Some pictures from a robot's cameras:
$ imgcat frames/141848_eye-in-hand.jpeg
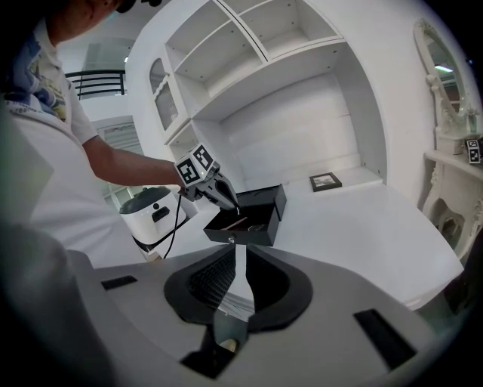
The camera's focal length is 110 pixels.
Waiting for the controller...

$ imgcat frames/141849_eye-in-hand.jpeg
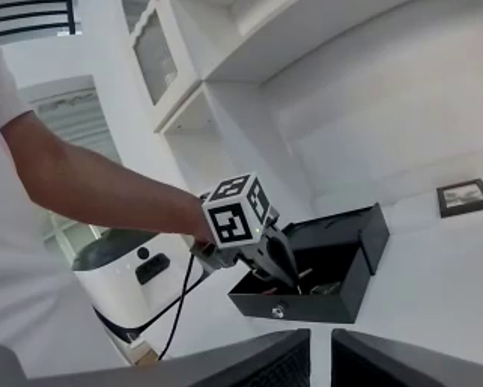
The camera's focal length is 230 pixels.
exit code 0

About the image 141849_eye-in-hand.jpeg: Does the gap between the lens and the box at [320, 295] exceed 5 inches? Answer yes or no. Yes.
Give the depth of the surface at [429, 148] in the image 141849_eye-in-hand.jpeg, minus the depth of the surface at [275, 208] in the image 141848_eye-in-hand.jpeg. 4.5 inches.
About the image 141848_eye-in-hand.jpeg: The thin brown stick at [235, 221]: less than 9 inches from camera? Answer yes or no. No.
